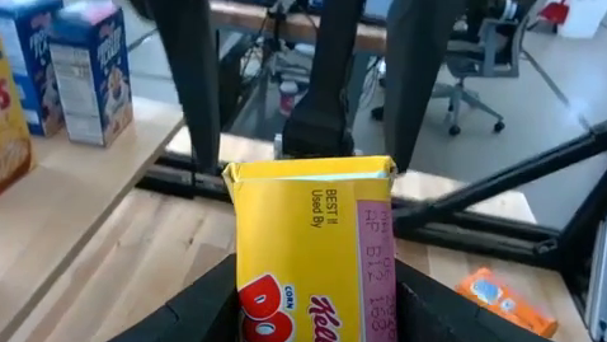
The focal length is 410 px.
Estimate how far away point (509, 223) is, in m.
0.604
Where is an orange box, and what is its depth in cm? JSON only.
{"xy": [481, 287], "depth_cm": 35.2}
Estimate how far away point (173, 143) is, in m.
0.686
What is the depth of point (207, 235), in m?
0.548
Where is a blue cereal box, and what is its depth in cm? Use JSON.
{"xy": [89, 47], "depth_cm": 35.4}
